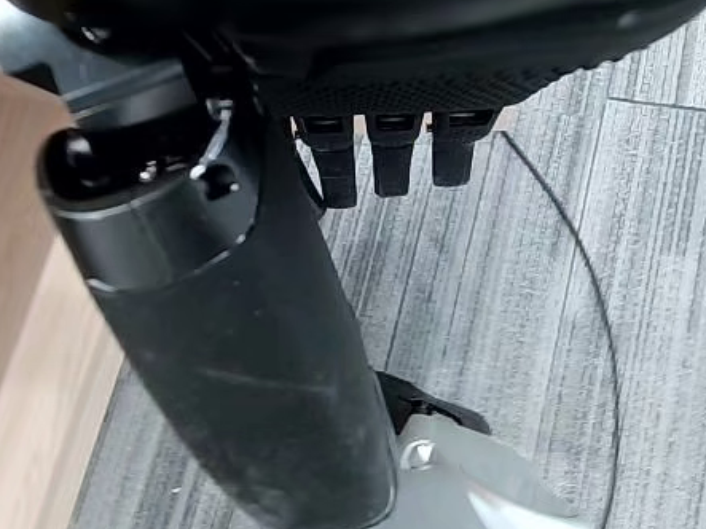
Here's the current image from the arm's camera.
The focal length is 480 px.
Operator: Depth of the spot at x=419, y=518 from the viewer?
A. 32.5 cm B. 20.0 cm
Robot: B.
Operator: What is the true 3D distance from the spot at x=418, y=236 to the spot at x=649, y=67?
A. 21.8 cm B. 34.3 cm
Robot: B.
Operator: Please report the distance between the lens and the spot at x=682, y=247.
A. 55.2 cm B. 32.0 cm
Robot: A.
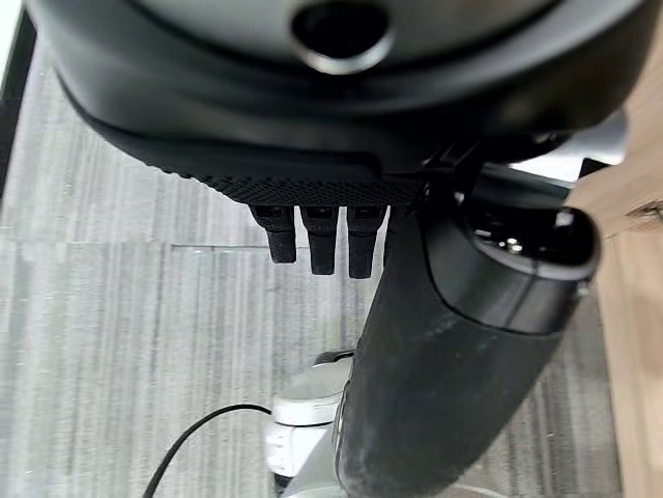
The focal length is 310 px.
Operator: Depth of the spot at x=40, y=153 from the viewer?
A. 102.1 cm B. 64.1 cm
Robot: B.
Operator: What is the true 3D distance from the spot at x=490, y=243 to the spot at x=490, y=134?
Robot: 1.8 cm
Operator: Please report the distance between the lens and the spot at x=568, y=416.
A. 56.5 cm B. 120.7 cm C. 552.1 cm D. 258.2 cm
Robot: A.
